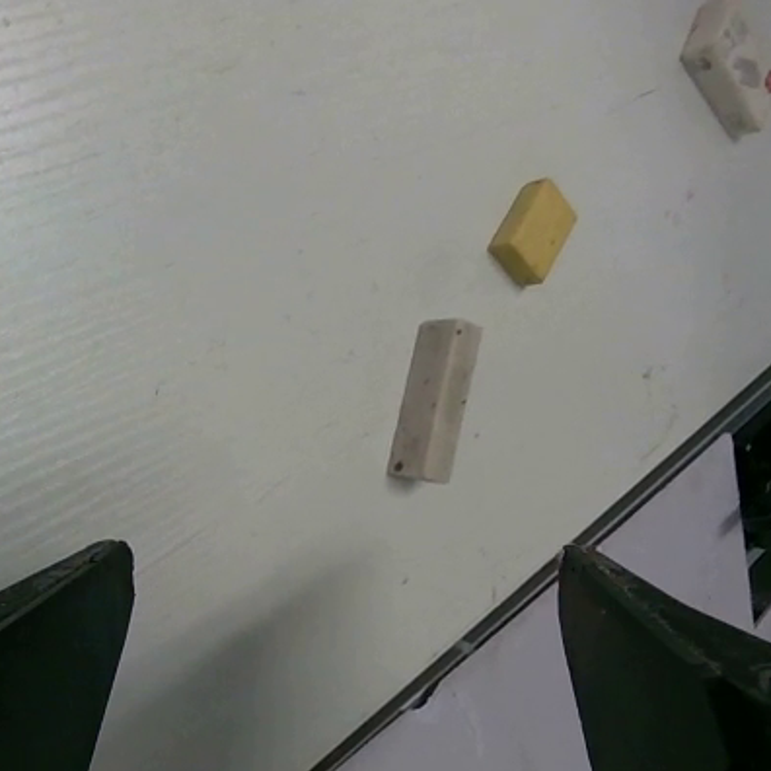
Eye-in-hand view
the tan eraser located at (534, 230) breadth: 0.024 metres.
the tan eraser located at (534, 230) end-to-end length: 0.037 metres.
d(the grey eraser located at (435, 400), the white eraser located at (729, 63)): 0.226 metres.
